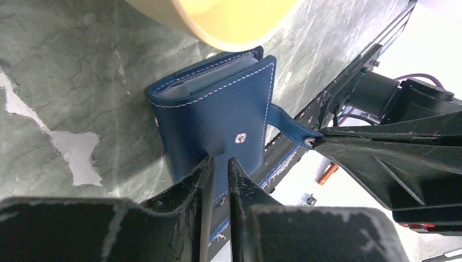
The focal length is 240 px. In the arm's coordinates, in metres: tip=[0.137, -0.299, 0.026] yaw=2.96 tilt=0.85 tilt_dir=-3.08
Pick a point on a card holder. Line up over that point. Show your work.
Card holder: at (214, 118)
Going straight down, the gripper lands at: (216, 157)
Offset right in the image ≈ -0.002 m
Offset up in the image ≈ 0.032 m
Image right, in the arm's axes = (cos(yaw), sin(yaw)) = (cos(2.96), sin(2.96)) = (-0.984, 0.181)
Image up, in the arm's axes = (-sin(yaw), cos(yaw)) = (-0.181, -0.984)
Move = offset right · image right + offset up · image up = -0.002 · (-0.984, 0.181) + 0.032 · (-0.181, -0.984) = (-0.004, -0.032) m
New position = tip + move = (0.137, -0.299) + (-0.004, -0.032) = (0.133, -0.331) m
Length of the move = √((-0.004)² + (-0.032)²) = 0.032 m
Lined up to begin with (within 0.02 m)? 0.032 ≥ 0.02, so no
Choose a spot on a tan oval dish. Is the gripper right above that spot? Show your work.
Tan oval dish: at (233, 24)
Going straight down, the gripper lands at: (216, 157)
Offset right in the image ≈ -0.002 m
Offset up in the image ≈ 0.085 m
Image right, in the arm's axes = (cos(yaw), sin(yaw)) = (cos(2.96), sin(2.96)) = (-0.984, 0.181)
Image up, in the arm's axes = (-sin(yaw), cos(yaw)) = (-0.181, -0.984)
Move = offset right · image right + offset up · image up = -0.002 · (-0.984, 0.181) + 0.085 · (-0.181, -0.984) = (-0.013, -0.084) m
New position = tip + move = (0.137, -0.299) + (-0.013, -0.084) = (0.124, -0.383) m
Length of the move = √((-0.013)² + (-0.084)²) = 0.085 m
Lined up (within 0.02 m)? 0.085 ≥ 0.02, so no
